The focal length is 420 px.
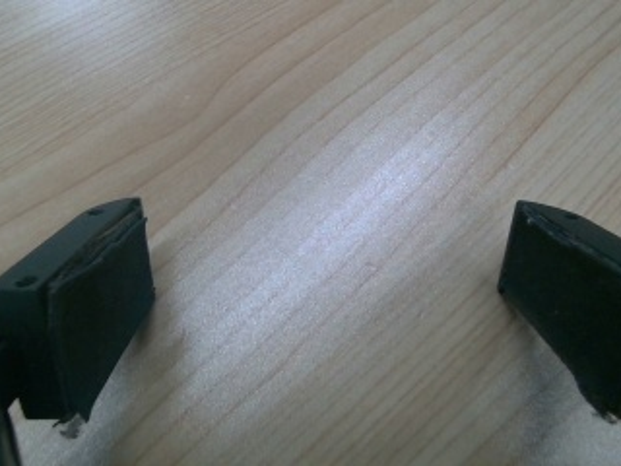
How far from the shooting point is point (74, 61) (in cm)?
12.8

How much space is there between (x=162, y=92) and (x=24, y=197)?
0.157 ft

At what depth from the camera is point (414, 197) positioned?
114mm

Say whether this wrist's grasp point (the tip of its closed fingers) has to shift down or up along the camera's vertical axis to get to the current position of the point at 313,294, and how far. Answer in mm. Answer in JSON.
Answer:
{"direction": "down", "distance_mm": 19}

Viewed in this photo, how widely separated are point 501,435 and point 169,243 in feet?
0.290

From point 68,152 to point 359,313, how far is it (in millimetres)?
91

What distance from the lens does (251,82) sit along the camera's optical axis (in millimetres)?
128

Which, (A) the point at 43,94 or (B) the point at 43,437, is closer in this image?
(B) the point at 43,437

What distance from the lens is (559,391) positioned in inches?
3.78

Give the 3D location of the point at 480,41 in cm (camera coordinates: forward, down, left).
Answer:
(13.9, -6.3, -5.5)

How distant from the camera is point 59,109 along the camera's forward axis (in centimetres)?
12.1

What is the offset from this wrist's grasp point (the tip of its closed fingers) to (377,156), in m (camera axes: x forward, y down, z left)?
(0.011, -0.017, -0.017)

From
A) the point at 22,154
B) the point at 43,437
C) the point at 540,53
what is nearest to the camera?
the point at 43,437

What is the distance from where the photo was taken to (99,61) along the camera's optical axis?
0.129 m

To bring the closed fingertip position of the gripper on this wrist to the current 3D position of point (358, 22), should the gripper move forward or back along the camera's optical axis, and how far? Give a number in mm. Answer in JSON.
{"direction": "forward", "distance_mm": 32}

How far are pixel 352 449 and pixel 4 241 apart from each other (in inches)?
3.85

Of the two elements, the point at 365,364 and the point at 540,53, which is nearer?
the point at 365,364

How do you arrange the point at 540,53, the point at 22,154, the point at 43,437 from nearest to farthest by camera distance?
the point at 43,437
the point at 22,154
the point at 540,53

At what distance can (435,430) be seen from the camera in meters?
0.091

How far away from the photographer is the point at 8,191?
0.109 m

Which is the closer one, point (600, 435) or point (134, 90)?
point (600, 435)

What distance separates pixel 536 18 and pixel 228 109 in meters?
0.109

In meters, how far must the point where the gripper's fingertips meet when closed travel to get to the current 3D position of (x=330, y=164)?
0.018

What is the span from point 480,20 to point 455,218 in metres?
0.077

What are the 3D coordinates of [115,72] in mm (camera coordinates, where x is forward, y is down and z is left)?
(127, -49, 60)

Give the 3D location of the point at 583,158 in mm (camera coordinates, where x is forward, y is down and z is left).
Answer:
(122, -21, -78)

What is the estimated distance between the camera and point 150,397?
91mm
